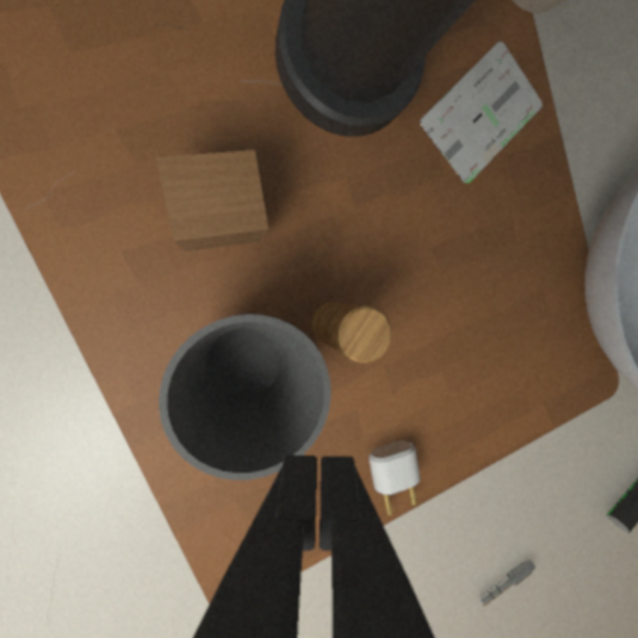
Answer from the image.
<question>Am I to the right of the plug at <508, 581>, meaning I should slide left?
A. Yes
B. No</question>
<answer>B</answer>
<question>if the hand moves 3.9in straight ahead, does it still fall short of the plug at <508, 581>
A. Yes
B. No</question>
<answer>A</answer>
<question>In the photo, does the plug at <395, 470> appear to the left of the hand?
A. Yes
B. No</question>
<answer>B</answer>
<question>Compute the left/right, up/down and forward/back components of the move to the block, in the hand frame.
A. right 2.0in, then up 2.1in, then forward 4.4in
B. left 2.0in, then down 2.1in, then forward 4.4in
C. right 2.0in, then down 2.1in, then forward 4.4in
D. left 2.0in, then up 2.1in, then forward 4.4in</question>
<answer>D</answer>
